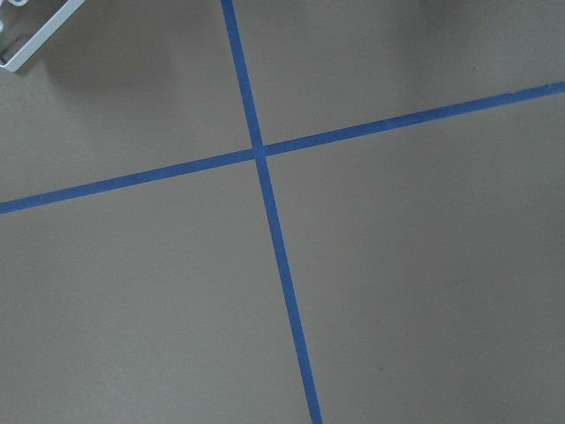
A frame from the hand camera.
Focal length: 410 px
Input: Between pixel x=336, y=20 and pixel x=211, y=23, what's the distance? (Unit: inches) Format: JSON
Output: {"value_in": 4.4}
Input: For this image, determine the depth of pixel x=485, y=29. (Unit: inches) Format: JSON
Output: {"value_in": 14.4}
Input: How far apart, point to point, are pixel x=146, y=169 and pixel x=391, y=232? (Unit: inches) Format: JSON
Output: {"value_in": 9.0}
